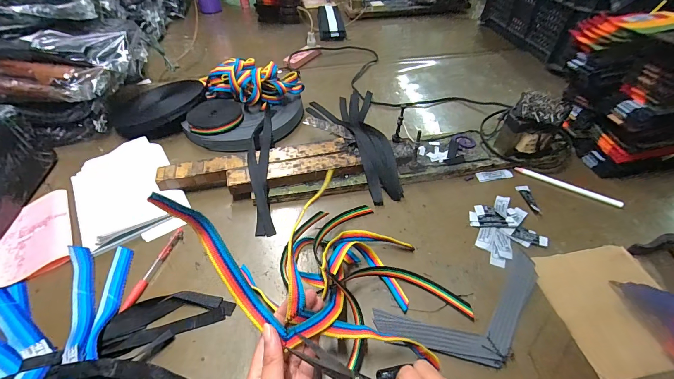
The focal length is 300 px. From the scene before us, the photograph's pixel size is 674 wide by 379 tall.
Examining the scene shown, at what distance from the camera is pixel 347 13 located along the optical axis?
121.2 cm

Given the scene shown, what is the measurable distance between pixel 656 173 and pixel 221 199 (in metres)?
0.78

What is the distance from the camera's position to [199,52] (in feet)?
4.47

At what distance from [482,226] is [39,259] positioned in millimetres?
662

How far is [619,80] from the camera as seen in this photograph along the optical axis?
0.53 metres

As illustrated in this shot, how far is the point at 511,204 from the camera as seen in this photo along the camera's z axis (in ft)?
1.68

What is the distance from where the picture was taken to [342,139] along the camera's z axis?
0.56m

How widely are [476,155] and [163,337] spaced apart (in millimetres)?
574

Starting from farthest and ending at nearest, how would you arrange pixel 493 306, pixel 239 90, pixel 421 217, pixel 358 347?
pixel 239 90 → pixel 421 217 → pixel 493 306 → pixel 358 347

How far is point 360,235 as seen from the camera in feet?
1.41

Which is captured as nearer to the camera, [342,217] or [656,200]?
[342,217]

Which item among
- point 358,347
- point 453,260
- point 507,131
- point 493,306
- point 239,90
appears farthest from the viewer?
point 239,90

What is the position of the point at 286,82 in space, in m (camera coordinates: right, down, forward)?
(-0.108, -0.229, 0.645)

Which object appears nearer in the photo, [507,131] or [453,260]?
[453,260]

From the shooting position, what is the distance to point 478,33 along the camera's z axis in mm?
1137

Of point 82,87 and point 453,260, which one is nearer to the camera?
point 453,260

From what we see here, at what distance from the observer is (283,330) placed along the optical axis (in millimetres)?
280

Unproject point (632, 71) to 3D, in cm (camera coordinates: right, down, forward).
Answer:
(50.1, -20.0, 50.8)

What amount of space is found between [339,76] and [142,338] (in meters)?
0.74

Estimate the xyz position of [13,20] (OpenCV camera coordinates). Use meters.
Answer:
(-0.573, -0.299, 0.530)

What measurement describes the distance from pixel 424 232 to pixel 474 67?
936 millimetres

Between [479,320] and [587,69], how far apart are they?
0.50 metres

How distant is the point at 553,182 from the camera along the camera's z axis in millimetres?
538
